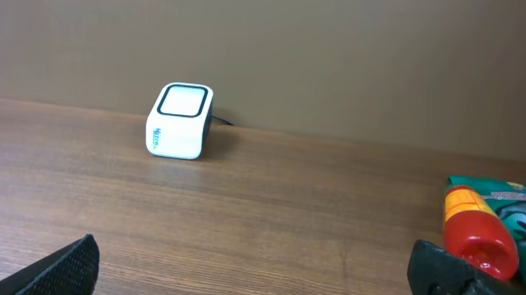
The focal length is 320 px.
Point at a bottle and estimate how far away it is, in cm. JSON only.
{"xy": [478, 238], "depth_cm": 31.1}
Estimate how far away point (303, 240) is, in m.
0.368
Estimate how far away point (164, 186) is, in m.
0.442
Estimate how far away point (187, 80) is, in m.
0.620
